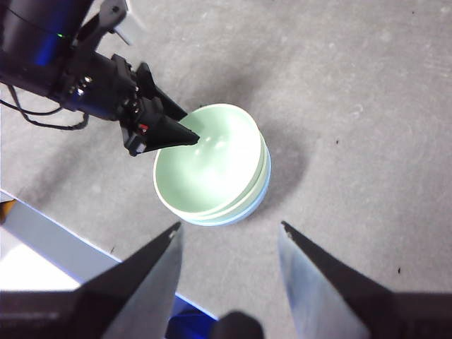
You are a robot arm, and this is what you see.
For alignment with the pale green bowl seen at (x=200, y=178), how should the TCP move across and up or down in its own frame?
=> left by 4.0 centimetres; down by 8.9 centimetres
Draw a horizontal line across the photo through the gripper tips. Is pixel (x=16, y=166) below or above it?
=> above
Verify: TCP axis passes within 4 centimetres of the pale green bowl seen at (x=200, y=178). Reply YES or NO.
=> NO
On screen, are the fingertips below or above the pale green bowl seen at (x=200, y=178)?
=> below
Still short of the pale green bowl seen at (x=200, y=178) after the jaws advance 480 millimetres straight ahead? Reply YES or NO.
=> NO
